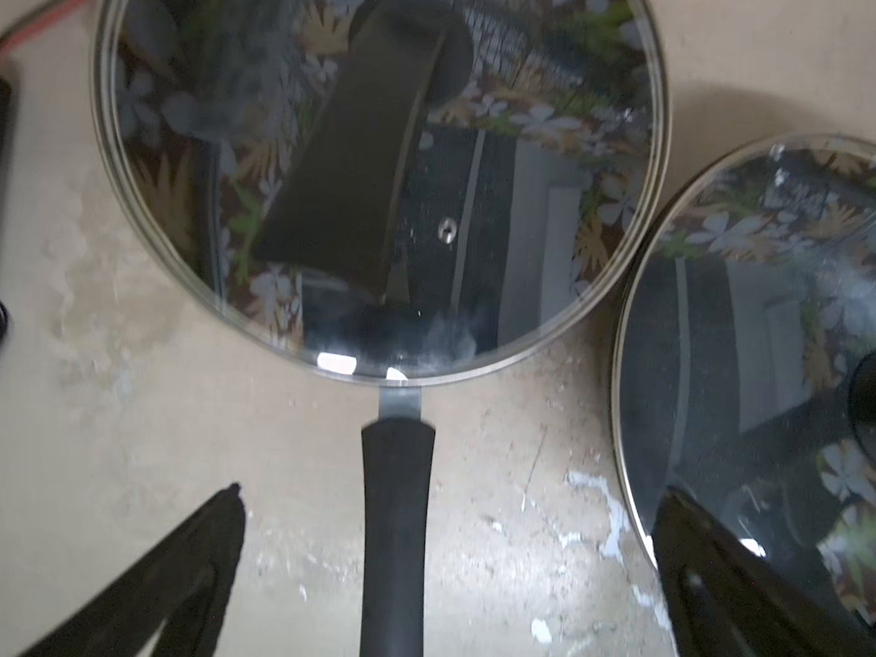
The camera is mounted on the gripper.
Question: If you read the image row by row starting at the bottom edge, which of the lid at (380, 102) or the long black pan handle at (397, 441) comes up first?
a. the long black pan handle
b. the lid
Answer: a.

Question: Looking from the bottom of the picture upward, is the lid seen earlier than the long black pan handle?
a. no
b. yes
Answer: a.

